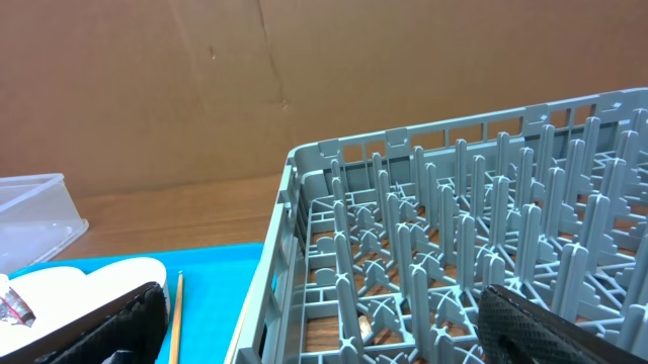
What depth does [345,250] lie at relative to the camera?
274mm

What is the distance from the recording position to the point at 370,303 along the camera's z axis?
1.007 ft

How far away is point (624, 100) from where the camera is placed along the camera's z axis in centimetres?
42.1

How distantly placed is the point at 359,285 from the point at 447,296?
0.09 m

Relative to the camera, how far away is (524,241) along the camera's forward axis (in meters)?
0.27

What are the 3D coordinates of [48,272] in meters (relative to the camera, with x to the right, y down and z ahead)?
(-0.362, 0.122, 0.431)

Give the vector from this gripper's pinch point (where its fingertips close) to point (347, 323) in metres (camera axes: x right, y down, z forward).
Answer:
(0.020, 0.070, 0.147)

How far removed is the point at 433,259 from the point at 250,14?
0.46m

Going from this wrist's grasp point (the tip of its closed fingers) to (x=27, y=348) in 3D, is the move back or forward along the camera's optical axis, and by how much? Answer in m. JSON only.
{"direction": "back", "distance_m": 0.035}

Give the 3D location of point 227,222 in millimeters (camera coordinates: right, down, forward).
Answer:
(-148, 67, 520)

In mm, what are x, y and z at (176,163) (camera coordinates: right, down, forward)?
(-296, -36, 672)

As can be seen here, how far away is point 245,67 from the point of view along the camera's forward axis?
22.40 inches

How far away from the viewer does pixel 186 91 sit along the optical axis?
59.9 centimetres

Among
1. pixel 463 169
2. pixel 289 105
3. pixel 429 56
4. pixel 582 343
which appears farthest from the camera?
pixel 289 105

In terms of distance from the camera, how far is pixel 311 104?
58.7 centimetres

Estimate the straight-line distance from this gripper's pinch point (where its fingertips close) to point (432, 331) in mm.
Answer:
185

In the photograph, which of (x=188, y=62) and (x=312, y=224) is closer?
(x=312, y=224)

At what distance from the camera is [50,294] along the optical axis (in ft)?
1.34

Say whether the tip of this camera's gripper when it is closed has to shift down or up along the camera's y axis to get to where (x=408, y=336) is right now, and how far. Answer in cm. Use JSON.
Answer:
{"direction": "down", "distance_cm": 9.1}

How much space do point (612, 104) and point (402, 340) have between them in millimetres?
417

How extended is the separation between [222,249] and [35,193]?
316 millimetres

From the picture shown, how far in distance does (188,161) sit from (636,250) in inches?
26.86

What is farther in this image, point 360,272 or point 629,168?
point 629,168

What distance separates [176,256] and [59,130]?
46.3cm

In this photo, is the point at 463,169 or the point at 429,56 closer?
the point at 463,169

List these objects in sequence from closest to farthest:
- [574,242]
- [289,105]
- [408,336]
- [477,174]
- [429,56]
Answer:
[408,336]
[574,242]
[477,174]
[429,56]
[289,105]

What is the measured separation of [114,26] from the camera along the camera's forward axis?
56.1cm
